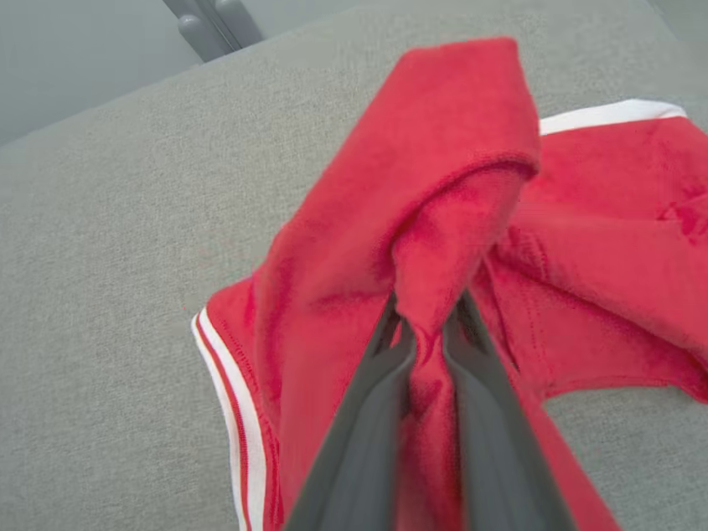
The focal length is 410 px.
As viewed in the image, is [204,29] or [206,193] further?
[204,29]

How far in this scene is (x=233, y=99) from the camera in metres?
0.358

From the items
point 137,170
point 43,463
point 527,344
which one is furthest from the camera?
point 137,170

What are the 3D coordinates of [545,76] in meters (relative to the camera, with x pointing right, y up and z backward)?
(0.139, 0.139, -0.283)

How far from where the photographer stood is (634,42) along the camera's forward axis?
0.276 meters

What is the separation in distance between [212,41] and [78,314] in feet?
1.854

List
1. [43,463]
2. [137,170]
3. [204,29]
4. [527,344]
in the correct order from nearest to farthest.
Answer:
[527,344] < [43,463] < [137,170] < [204,29]

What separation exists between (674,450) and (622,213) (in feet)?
0.411

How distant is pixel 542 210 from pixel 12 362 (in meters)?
0.371

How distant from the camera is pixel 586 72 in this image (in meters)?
0.276

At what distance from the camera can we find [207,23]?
0.682 meters

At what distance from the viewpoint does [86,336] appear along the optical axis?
30.7 centimetres

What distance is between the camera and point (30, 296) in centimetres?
33.6

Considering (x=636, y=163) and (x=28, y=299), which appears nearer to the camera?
(x=636, y=163)

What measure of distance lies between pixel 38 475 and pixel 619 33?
509 millimetres

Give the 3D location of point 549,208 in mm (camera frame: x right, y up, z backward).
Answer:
(99, 29, -198)

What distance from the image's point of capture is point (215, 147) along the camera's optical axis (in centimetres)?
33.8

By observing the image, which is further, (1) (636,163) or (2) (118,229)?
(2) (118,229)

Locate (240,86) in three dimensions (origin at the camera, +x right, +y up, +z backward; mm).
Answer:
(-95, 152, -363)

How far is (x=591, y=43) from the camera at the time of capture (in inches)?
11.26

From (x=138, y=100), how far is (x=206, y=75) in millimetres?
67

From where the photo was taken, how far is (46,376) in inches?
12.05

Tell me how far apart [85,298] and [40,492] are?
0.126 m
